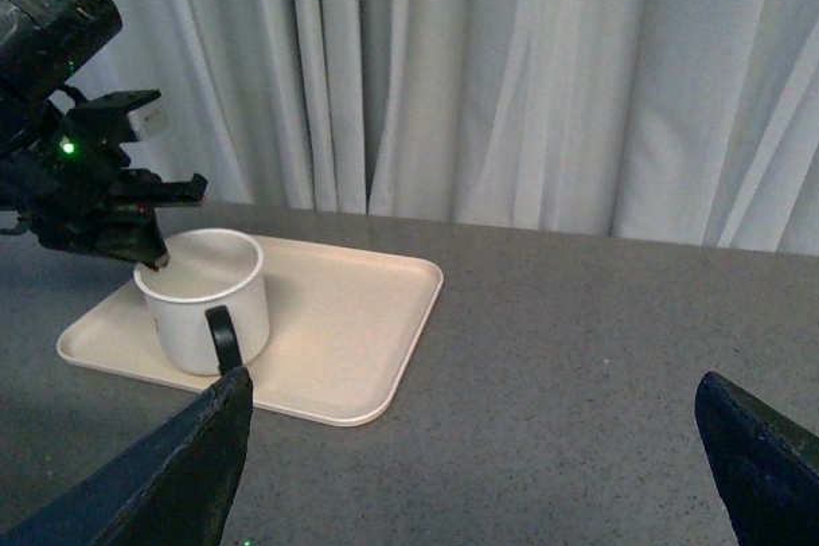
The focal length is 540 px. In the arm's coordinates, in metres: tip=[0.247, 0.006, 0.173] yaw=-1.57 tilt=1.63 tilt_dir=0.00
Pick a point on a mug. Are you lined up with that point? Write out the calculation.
Mug: pixel (225, 309)
Where the gripper would land, going straight down: below the image
Offset right in the image ≈ -0.160 m
Offset up in the image ≈ 0.253 m
Image right, in the arm's axes = (cos(yaw), sin(yaw)) = (cos(-1.57), sin(-1.57)) = (0.001, -1.000)
Image up, in the arm's axes = (-sin(yaw), cos(yaw)) = (1.000, 0.001)
Move = offset right · image right + offset up · image up = -0.160 · (0.001, -1.000) + 0.253 · (1.000, 0.001) = (0.253, 0.160) m
Goal = tip + move = (0.247, 0.006) + (0.253, 0.160) = (0.500, 0.166) m
Length of the move = √(0.253² + 0.160²) = 0.299 m
Lined up (within 0.02 m)? 0.299 ≥ 0.02, so no
